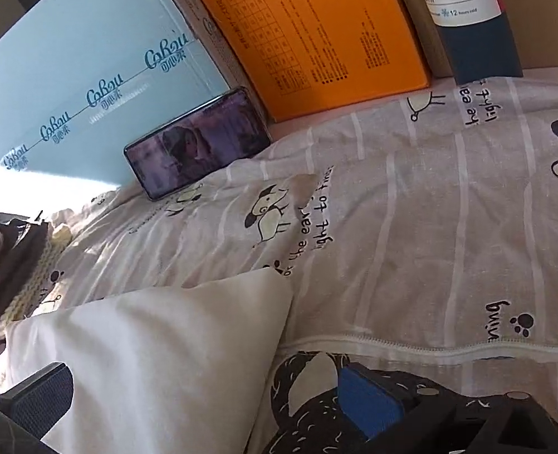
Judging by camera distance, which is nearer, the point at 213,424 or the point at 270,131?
the point at 213,424

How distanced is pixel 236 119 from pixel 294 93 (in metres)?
0.080

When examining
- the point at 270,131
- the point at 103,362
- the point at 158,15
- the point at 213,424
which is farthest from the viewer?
the point at 270,131

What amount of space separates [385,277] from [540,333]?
8.8 centimetres

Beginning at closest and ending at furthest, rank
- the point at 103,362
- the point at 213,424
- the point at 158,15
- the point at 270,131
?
the point at 213,424 → the point at 103,362 → the point at 158,15 → the point at 270,131

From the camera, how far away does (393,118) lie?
329mm

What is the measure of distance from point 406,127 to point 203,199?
198mm

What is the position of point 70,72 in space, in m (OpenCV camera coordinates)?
(-0.225, -0.181, 0.404)

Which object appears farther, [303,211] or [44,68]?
[44,68]

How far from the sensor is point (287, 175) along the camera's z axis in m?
0.354

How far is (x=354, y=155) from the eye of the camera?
338 millimetres

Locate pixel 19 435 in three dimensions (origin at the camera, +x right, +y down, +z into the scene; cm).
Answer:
(-4.8, 4.0, 6.1)

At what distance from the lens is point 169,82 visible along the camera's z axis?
1.353 feet

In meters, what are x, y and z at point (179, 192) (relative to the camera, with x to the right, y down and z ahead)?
(-0.108, -0.038, 0.444)

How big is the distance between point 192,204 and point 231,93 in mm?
126

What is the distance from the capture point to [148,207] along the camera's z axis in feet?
1.489

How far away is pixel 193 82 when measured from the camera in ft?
1.358

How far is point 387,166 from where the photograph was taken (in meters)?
0.259

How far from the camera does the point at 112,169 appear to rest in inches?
18.82

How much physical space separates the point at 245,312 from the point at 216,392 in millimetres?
48

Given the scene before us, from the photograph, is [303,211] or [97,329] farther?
[303,211]

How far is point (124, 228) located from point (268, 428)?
31.6 cm

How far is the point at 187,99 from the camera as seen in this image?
424 mm
